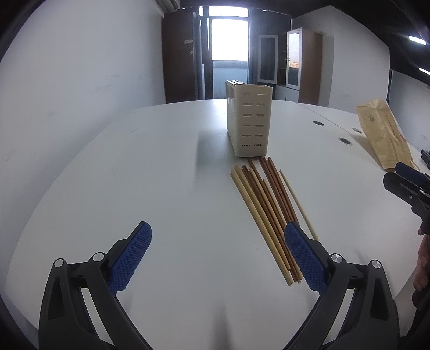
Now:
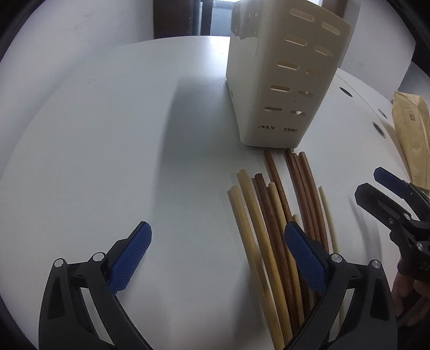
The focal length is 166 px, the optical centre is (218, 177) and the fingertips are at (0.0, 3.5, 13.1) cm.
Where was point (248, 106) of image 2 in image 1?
[236, 137]
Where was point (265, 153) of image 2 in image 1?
[248, 159]
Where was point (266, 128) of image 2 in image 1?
[245, 146]
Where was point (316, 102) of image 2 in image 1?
[266, 128]
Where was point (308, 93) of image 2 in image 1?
[260, 124]
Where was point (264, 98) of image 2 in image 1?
[240, 131]
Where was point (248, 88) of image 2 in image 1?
[235, 129]
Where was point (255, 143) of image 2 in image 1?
[242, 155]
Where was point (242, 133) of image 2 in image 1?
[235, 151]
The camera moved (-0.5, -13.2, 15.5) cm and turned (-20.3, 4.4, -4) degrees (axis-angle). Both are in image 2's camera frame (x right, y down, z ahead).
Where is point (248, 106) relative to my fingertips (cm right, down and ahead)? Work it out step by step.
In image 1: (236, 137)
Lens distortion: too large to triangulate
Depth: about 14.0 cm
Right of the camera: about 2.8 cm
Down from the camera: about -6.4 cm
From the fingertips = (right, down, depth) - fingertips = (2.8, -6.4, 14.0) - (0.0, 3.5, 13.1) = (2.8, -9.9, 0.9) cm
Between the fingers? no
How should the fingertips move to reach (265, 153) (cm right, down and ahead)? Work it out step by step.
In image 1: (248, 159)
Lens distortion: small
Without the rotation = (248, 159) rotated by (20.3, -4.4, 4) degrees = (241, 97)
Shift in y = 97 - 153 = -56 px
Pixels from centre = 97 - 177 = -80 px
Depth = (focal length * move down - pixels from centre * move ahead) / shift = (166 * (-13.2) - (-80) * 15.5) / (-56) = (-2191.2 - (-1240)) / (-56) = -951.2 / (-56) = 17.0 cm
Right of the camera: about 5.0 cm
Down from the camera: about -2.5 cm
From the fingertips = (right, down, depth) - fingertips = (5.0, -2.5, 17.0) - (0.0, 3.5, 13.1) = (5.0, -6.0, 3.9) cm
Between the fingers? no
